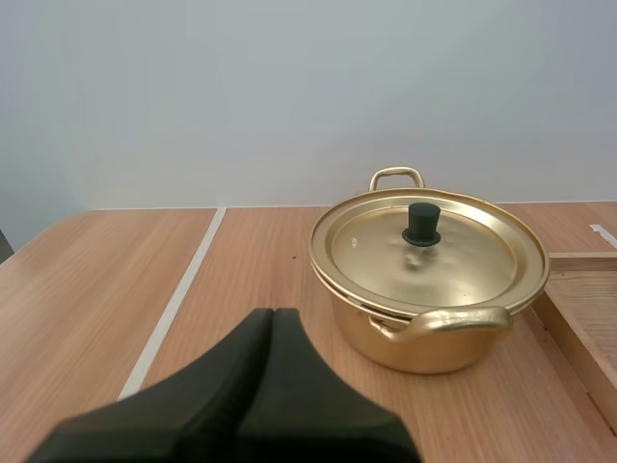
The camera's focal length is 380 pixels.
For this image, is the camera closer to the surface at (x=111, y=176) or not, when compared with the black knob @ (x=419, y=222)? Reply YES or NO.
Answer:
NO
